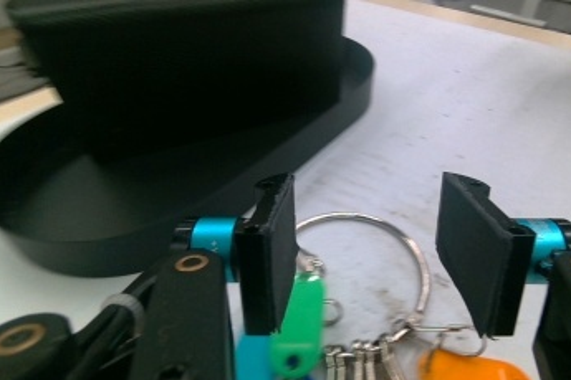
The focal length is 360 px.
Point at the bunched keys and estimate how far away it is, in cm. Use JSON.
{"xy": [361, 367], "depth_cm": 14.8}
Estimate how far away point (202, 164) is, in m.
0.25
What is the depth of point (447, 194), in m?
0.10
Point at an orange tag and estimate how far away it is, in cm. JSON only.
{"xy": [472, 379], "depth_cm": 14.7}
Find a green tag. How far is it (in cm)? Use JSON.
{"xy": [297, 318], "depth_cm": 15.5}
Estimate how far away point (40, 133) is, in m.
0.24
